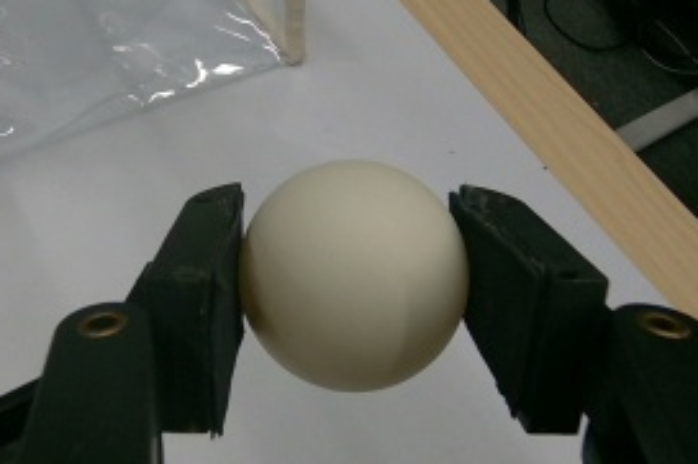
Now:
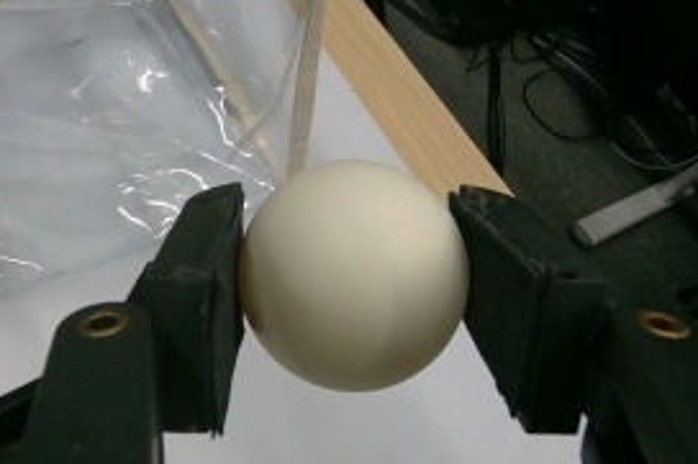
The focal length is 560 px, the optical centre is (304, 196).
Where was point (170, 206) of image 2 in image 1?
[159, 70]
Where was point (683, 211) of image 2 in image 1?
out of view
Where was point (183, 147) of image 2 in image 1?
[170, 11]
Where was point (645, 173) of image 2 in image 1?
[680, 79]
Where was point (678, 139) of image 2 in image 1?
out of view
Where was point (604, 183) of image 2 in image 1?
[635, 93]
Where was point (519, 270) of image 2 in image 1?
on the gripper
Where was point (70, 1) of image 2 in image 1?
out of view
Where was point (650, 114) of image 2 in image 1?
[682, 17]
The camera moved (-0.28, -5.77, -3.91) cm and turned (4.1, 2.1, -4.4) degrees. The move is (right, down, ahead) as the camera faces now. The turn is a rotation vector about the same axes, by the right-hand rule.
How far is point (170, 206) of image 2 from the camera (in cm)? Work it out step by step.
Match in image 1: (159, 70)
Lens distortion: small
Without the rotation = (159, 70) rotated by (-4.1, -2.1, 4.4) degrees = (148, 99)
Disparity in y = 99 - 206 = -107 px
Pixels from centre = 99 - 196 = -97 px
Depth = (focal length · move down - pixels from centre · move ahead) / disparity = (560 · (-5.77) - (-97) · (-3.91)) / (-107) = (-3231.2 - 379.27) / (-107) = -3610.47 / (-107) = 33.7 cm
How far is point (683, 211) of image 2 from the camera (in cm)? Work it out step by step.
Match in image 1: out of view, so can't triangulate
Depth ≈ 144.1 cm
